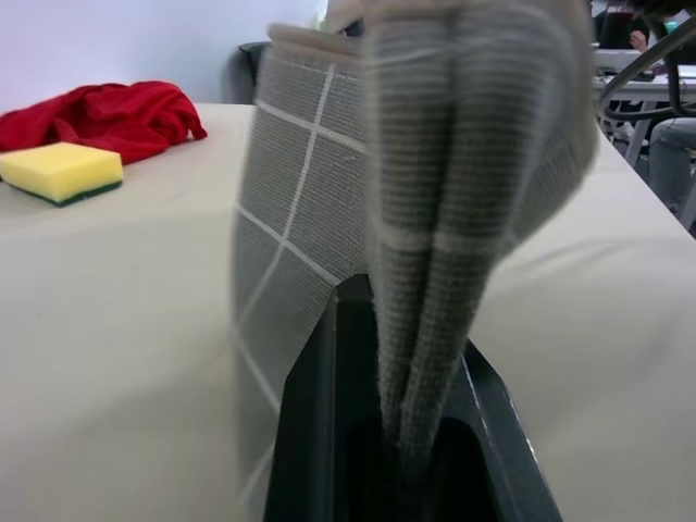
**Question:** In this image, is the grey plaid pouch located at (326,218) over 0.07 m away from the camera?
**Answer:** Yep.

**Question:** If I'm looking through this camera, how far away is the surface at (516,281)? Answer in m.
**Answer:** ~0.249 m.

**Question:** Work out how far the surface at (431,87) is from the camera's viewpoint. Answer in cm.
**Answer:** ~6.3 cm.

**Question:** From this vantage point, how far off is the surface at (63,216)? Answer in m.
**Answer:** ~0.346 m.

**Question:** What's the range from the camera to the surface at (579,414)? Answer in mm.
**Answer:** ~167 mm.

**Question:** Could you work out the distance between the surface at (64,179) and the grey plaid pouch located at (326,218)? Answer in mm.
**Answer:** ~345 mm.

